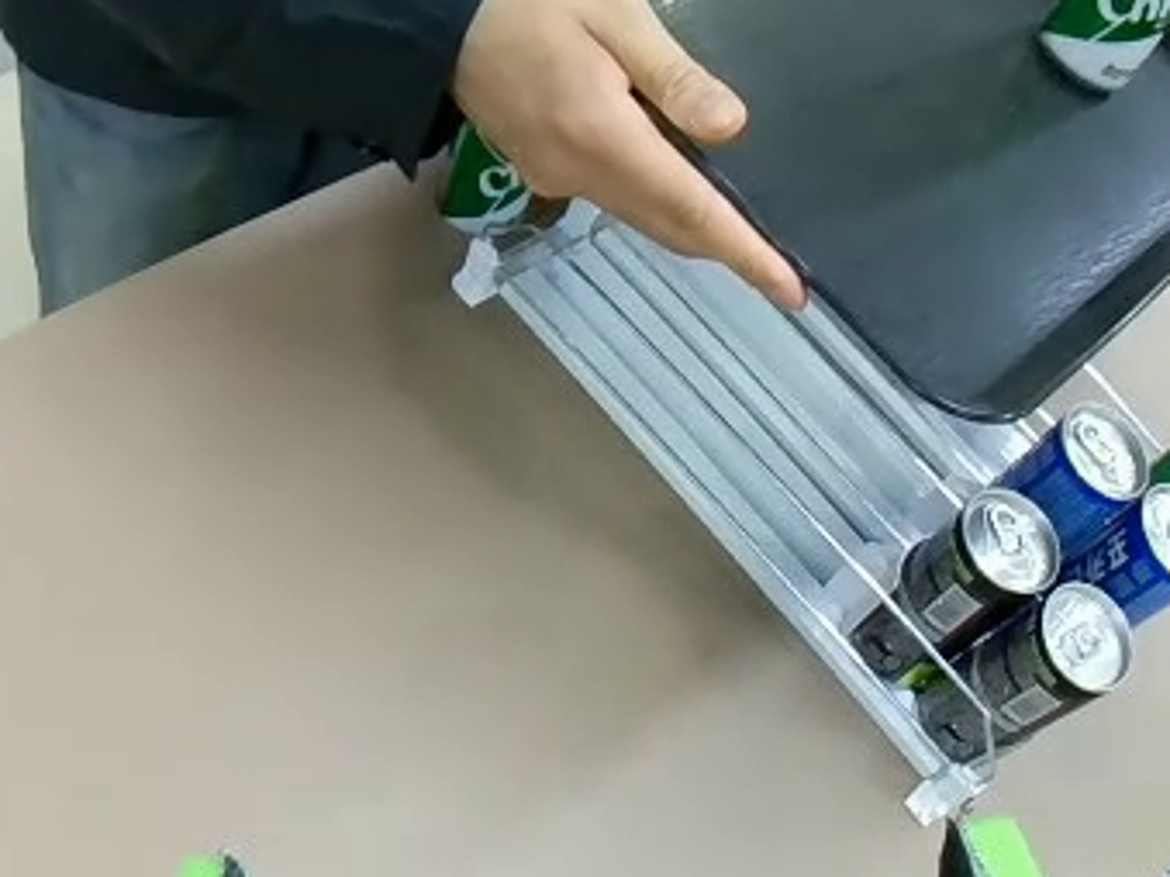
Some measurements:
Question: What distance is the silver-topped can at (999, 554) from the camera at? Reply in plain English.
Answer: The depth of the silver-topped can at (999, 554) is 52 centimetres.

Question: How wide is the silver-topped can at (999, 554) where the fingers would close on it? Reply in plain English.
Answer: The silver-topped can at (999, 554) measures 5 centimetres across.

